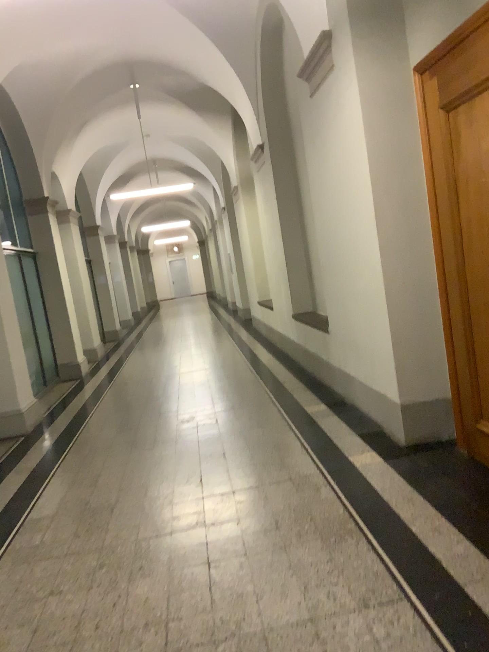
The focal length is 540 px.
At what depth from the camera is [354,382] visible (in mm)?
4797

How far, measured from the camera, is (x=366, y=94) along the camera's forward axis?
3.69 meters

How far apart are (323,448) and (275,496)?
0.79 metres

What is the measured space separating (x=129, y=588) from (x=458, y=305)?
2.45 meters

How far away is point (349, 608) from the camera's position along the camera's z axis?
224 centimetres

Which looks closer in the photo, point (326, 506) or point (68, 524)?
point (326, 506)

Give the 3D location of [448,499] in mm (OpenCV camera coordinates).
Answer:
(1146, 1008, 3037)

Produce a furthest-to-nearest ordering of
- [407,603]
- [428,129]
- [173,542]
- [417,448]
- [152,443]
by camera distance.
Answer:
[152,443], [417,448], [428,129], [173,542], [407,603]

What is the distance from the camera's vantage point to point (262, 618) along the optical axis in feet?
7.41

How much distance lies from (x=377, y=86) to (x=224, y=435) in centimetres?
300

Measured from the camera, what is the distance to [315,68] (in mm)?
4430

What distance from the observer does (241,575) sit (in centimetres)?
259

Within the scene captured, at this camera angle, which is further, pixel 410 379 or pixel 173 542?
pixel 410 379

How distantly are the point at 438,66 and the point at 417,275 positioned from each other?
133cm

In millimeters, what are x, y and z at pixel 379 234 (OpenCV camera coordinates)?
(953, -592, 3803)

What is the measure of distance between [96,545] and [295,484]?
128 cm

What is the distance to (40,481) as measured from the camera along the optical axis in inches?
172

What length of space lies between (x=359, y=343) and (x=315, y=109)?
2031mm

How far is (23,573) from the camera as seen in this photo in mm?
2941

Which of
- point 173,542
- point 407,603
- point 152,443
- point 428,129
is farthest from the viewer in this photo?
point 152,443

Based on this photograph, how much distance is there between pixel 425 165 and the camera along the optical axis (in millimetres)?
3412

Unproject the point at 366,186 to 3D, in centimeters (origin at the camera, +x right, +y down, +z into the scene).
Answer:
(86, -92, 377)
